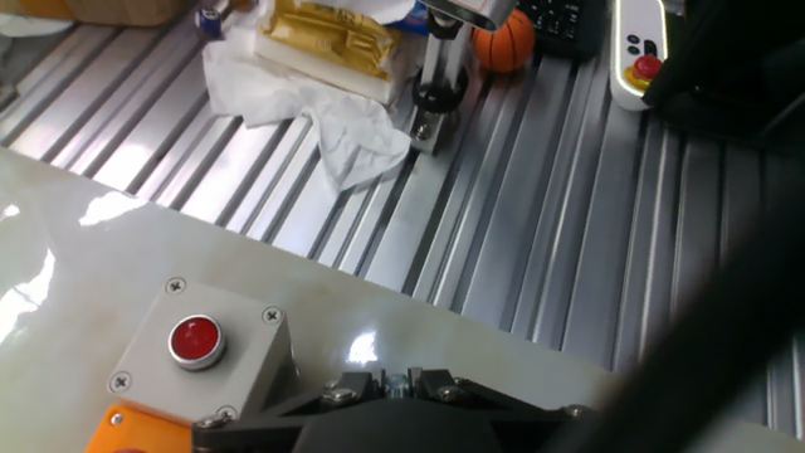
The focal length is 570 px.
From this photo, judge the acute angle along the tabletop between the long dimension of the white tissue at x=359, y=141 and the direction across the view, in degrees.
35
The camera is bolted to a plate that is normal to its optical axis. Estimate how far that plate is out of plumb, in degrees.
57
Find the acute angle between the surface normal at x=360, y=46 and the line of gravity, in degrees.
66
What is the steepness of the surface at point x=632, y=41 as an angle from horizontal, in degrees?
0
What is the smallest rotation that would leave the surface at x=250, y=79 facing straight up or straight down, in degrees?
12
